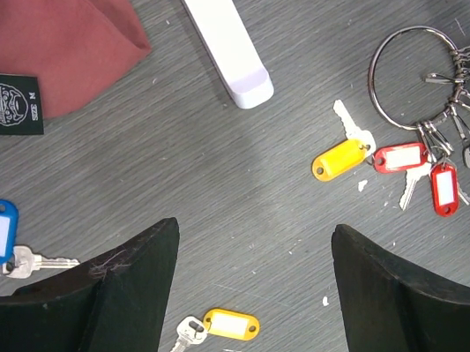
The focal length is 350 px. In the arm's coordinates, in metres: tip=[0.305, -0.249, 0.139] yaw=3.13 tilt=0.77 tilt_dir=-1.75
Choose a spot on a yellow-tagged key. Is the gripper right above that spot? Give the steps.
Yellow-tagged key: pixel (230, 324)
Spot straight below the gripper: (230, 189)
Gap right in the image ~ 0.000 m
Gap up in the image ~ -0.113 m
Image right, in the arm's axes = (cos(yaw), sin(yaw)) = (cos(3.13), sin(3.13)) = (-1.000, 0.012)
Image up, in the arm's axes = (-sin(yaw), cos(yaw)) = (-0.012, -1.000)
Move = gap right * image right + gap up * image up = 0.000 * (-1.000, 0.012) + (-0.113) * (-0.012, -1.000) = (0.001, 0.113) m
Goal = tip + move = (0.305, -0.249) + (0.001, 0.113) = (0.306, -0.136) m
Distance to move = sqrt(0.001**2 + 0.113**2) = 0.113 m
Lined up (within 0.02 m)? 0.113 >= 0.02, so no
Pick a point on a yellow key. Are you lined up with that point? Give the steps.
Yellow key: pixel (344, 156)
Spot straight below the gripper: (230, 189)
Gap right in the image ~ 0.092 m
Gap up in the image ~ 0.027 m
Image right, in the arm's axes = (cos(yaw), sin(yaw)) = (cos(3.13), sin(3.13)) = (-1.000, 0.012)
Image up, in the arm's axes = (-sin(yaw), cos(yaw)) = (-0.012, -1.000)
Move = gap right * image right + gap up * image up = 0.092 * (-1.000, 0.012) + 0.027 * (-0.012, -1.000) = (-0.092, -0.026) m
Goal = tip + move = (0.305, -0.249) + (-0.092, -0.026) = (0.213, -0.275) m
Distance to move = sqrt((-0.092)**2 + (-0.026)**2) = 0.096 m
Lined up (within 0.02 m)? 0.096 >= 0.02, so no
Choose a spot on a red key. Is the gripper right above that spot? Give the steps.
Red key: pixel (399, 158)
Spot straight below the gripper: (230, 189)
Gap right in the image ~ 0.141 m
Gap up in the image ~ 0.027 m
Image right, in the arm's axes = (cos(yaw), sin(yaw)) = (cos(3.13), sin(3.13)) = (-1.000, 0.012)
Image up, in the arm's axes = (-sin(yaw), cos(yaw)) = (-0.012, -1.000)
Move = gap right * image right + gap up * image up = 0.141 * (-1.000, 0.012) + 0.027 * (-0.012, -1.000) = (-0.141, -0.025) m
Goal = tip + move = (0.305, -0.249) + (-0.141, -0.025) = (0.164, -0.274) m
Distance to move = sqrt((-0.141)**2 + (-0.025)**2) = 0.143 m
Lined up (within 0.02 m)? 0.143 >= 0.02, so no
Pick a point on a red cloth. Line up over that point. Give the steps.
Red cloth: pixel (66, 30)
Spot straight below the gripper: (230, 189)
Gap right in the image ~ -0.105 m
Gap up in the image ~ 0.106 m
Image right, in the arm's axes = (cos(yaw), sin(yaw)) = (cos(3.13), sin(3.13)) = (-1.000, 0.012)
Image up, in the arm's axes = (-sin(yaw), cos(yaw)) = (-0.012, -1.000)
Move = gap right * image right + gap up * image up = -0.105 * (-1.000, 0.012) + 0.106 * (-0.012, -1.000) = (0.104, -0.107) m
Goal = tip + move = (0.305, -0.249) + (0.104, -0.107) = (0.409, -0.356) m
Distance to move = sqrt(0.104**2 + (-0.107)**2) = 0.149 m
Lined up before moving (within 0.02 m)? 0.149 >= 0.02, so no
